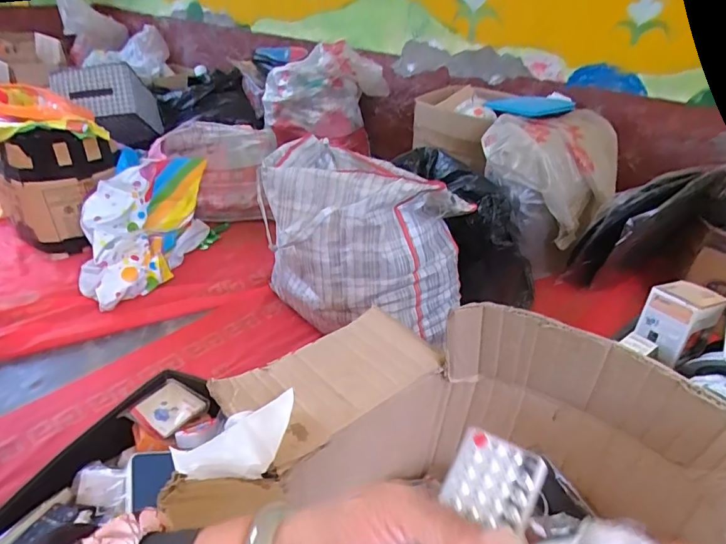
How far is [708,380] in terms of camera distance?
2.327 feet

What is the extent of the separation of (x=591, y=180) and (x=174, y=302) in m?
1.255

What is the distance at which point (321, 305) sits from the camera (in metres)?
1.049

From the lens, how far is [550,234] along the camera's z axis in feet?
4.700

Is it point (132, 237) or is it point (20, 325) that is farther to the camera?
point (132, 237)

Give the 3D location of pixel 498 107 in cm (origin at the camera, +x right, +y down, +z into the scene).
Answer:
(43.2, -52.7, 150.1)

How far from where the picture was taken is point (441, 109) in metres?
1.610

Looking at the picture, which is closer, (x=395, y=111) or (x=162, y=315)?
(x=162, y=315)

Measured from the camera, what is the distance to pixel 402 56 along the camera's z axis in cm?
189.6

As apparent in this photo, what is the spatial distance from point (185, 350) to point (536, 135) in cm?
115.2

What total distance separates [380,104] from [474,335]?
1.660 metres

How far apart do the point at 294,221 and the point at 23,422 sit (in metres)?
0.702

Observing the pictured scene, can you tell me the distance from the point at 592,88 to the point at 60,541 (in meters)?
1.816

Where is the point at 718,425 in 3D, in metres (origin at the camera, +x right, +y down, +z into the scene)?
(0.345, 0.150, 0.456)

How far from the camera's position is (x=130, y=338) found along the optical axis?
123.3 centimetres

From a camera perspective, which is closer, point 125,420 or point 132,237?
point 125,420

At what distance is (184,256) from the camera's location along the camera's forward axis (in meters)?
1.534

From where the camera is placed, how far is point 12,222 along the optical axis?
177.2cm

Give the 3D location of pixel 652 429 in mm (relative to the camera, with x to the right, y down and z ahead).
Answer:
(331, 180, 535)

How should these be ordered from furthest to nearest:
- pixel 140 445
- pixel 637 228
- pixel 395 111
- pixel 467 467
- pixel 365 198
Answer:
pixel 395 111
pixel 637 228
pixel 365 198
pixel 140 445
pixel 467 467

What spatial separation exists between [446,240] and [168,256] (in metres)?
0.900

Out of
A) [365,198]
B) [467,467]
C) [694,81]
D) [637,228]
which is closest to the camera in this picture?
[467,467]

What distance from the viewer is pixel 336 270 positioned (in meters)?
0.986
